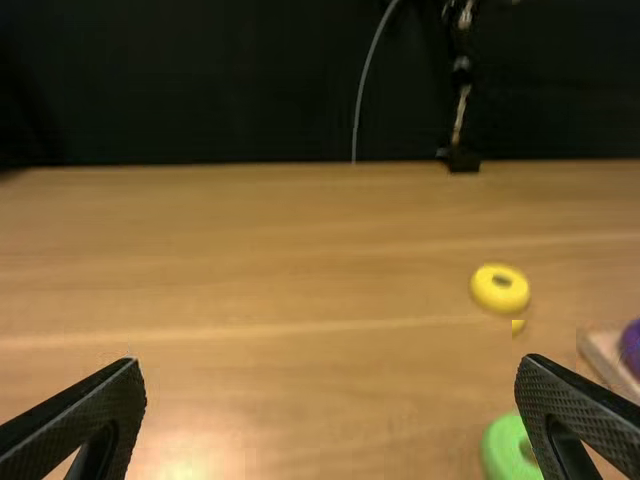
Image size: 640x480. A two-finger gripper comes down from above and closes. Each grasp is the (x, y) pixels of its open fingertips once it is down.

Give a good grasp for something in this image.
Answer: [[457, 281], [541, 309]]

